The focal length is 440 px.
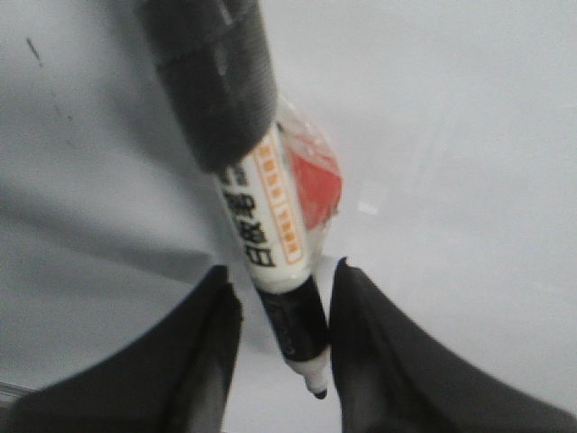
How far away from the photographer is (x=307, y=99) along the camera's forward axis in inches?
4.06

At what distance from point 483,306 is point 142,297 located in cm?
11.4

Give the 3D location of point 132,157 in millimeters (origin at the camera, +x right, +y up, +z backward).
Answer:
(-40, 10, -113)

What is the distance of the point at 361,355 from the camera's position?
0.092 m

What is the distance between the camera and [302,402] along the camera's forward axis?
19.3 centimetres

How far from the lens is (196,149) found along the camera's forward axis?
83 millimetres

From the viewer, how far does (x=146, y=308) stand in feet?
0.495

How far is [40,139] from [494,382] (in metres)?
0.112

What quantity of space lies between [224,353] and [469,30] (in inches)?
3.49

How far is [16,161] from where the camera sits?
0.378ft

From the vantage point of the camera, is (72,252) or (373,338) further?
(72,252)

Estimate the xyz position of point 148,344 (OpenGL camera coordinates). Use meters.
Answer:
(-0.025, -0.026, -0.079)

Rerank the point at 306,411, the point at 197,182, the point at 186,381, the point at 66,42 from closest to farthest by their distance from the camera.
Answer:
1. the point at 186,381
2. the point at 66,42
3. the point at 197,182
4. the point at 306,411

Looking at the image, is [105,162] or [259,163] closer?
[259,163]

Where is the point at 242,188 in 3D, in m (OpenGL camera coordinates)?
(-0.009, 0.001, -0.086)

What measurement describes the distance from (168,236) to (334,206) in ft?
0.167

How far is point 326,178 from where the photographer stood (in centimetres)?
10.8

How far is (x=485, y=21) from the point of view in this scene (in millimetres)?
91

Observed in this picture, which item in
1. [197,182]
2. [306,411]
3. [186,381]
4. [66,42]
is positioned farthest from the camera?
[306,411]

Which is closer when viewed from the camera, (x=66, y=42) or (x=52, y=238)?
(x=66, y=42)

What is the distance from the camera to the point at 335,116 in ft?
0.347

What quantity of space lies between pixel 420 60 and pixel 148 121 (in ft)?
0.210

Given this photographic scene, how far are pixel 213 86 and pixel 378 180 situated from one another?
5.8 cm
